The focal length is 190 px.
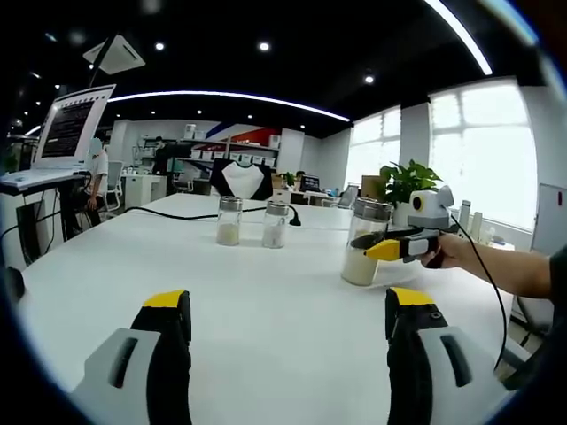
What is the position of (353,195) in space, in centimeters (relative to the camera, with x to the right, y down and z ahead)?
(96.5, -24.1, 272.3)

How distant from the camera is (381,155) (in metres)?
3.155

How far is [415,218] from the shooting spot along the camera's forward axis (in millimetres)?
261

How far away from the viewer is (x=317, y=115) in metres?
4.597

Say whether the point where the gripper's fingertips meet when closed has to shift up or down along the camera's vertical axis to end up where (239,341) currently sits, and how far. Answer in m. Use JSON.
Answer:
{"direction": "down", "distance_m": 0.056}

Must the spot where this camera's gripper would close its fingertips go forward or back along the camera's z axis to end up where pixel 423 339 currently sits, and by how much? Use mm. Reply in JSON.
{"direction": "back", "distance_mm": 78}

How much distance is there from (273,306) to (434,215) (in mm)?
267

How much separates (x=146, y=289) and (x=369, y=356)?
0.231 m

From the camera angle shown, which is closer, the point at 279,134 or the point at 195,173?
the point at 195,173

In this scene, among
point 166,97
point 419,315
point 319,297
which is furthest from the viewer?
point 166,97

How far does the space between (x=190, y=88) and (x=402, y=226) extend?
4.522m

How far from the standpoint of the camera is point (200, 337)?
0.113 metres

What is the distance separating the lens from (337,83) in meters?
2.729

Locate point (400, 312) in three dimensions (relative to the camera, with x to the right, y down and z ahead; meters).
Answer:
(0.055, 0.050, 0.071)

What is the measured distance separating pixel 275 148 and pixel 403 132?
3445mm

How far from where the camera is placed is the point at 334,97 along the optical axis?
10.764ft

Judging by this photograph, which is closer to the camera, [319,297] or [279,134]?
[319,297]

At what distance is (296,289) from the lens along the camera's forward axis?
220 mm

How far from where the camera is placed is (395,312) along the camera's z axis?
0.076 meters

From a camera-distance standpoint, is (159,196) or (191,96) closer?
(159,196)

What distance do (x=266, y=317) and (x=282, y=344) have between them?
39 mm

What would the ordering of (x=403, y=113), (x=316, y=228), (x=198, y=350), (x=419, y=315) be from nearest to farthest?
1. (x=419, y=315)
2. (x=198, y=350)
3. (x=316, y=228)
4. (x=403, y=113)

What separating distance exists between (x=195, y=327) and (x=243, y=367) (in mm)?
58

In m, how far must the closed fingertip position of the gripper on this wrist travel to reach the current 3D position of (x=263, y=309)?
0.074

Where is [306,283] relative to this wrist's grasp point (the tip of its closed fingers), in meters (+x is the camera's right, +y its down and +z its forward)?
(0.025, 0.048, 0.114)

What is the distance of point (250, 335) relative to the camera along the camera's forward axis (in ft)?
0.430

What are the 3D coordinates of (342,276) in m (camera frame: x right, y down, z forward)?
(0.081, 0.101, 0.265)
